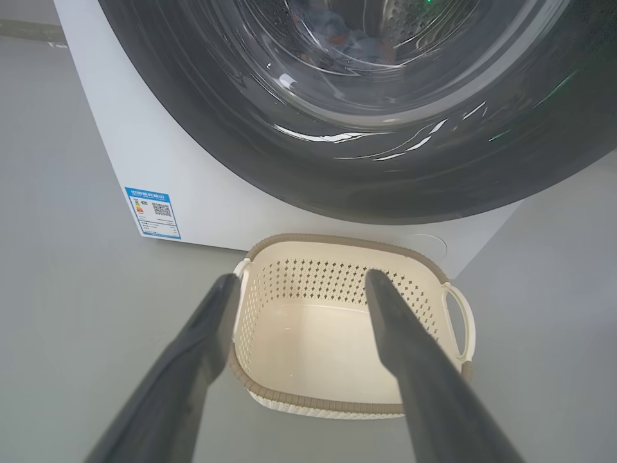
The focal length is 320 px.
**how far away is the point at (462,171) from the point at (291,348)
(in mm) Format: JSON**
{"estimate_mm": 328}

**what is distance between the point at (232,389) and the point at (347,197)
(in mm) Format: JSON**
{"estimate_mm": 290}

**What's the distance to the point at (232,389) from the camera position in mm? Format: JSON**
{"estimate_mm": 413}

